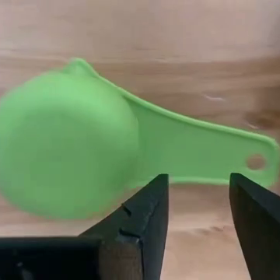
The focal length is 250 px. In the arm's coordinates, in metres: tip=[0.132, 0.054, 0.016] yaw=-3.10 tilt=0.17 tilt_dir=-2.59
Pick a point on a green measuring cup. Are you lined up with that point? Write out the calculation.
Green measuring cup: at (58, 158)
Going straight down, the gripper lands at: (189, 161)
Error right in the picture ≈ -0.061 m
Error up in the picture ≈ 0.012 m
Picture right, in the arm's axes = (cos(yaw), sin(yaw)) = (cos(-3.10), sin(-3.10)) = (-0.999, -0.042)
Picture up, in the arm's axes = (-sin(yaw), cos(yaw)) = (0.042, -0.999)
Move = error right × picture right + error up × picture up = -0.061 × (-0.999, -0.042) + 0.012 × (0.042, -0.999) = (0.061, -0.009) m
New position = tip + move = (0.132, 0.054) + (0.061, -0.009) = (0.193, 0.045) m
Length of the move = √(0.061² + (-0.009)²) = 0.062 m
Lined up (within 0.02 m)? 0.062 ≥ 0.02, so no
